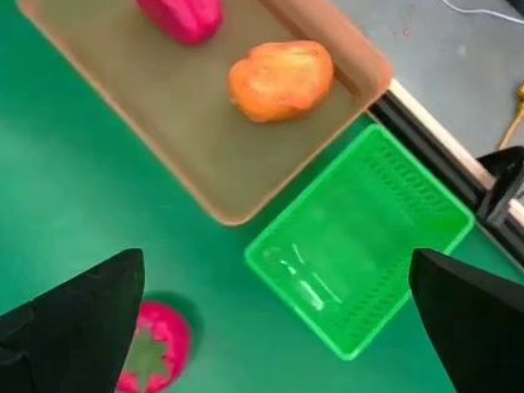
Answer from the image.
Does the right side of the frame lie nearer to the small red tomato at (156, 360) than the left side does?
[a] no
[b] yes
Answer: [a] no
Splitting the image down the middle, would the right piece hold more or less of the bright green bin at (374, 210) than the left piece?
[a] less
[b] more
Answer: [b] more
